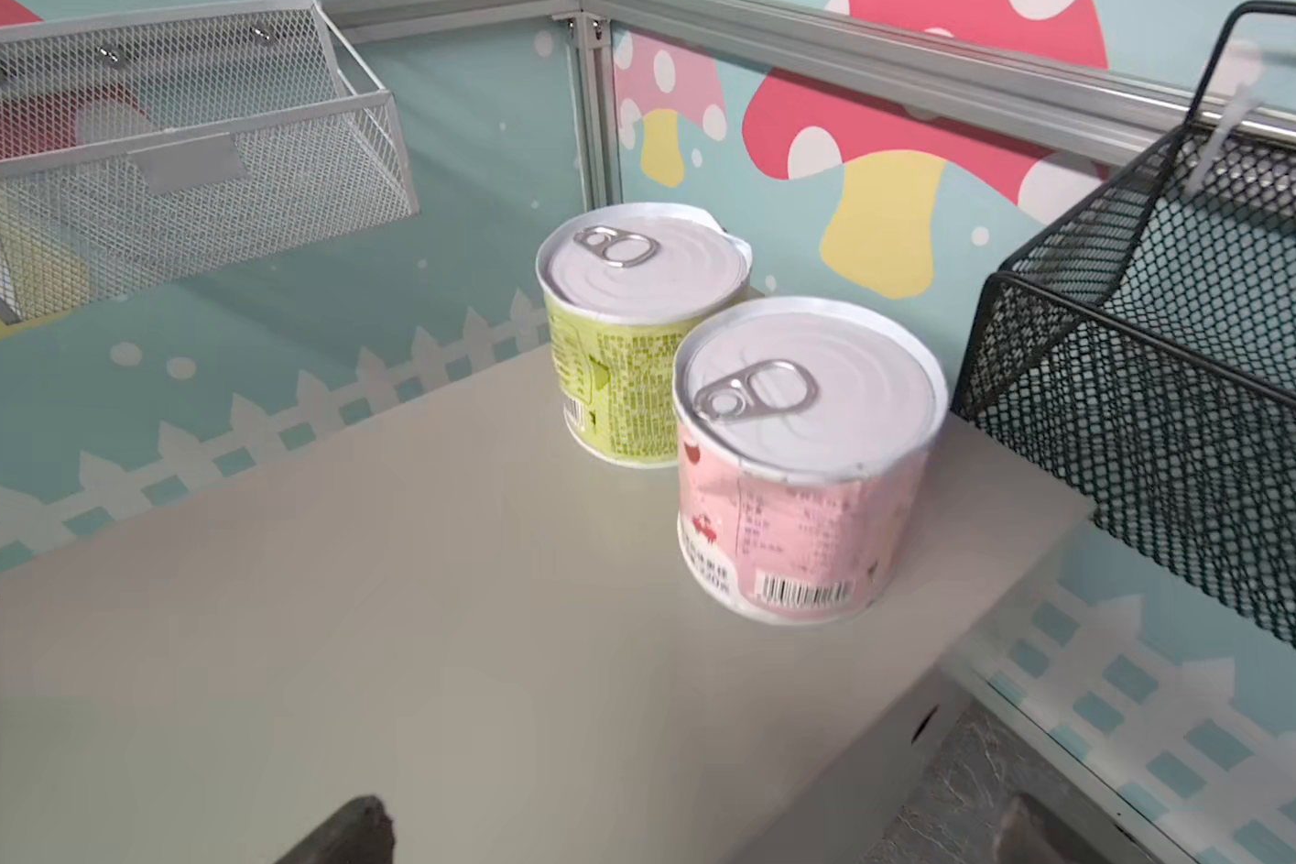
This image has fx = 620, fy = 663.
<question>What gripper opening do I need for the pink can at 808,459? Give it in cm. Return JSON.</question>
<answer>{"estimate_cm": 6.5}</answer>
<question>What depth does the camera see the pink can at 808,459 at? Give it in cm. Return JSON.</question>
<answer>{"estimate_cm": 15.2}</answer>
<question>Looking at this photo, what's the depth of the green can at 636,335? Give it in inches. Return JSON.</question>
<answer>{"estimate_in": 7.6}</answer>
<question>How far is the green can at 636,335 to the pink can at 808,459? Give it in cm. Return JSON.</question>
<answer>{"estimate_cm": 7.3}</answer>
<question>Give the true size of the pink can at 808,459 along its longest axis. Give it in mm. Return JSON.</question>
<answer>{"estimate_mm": 95}</answer>
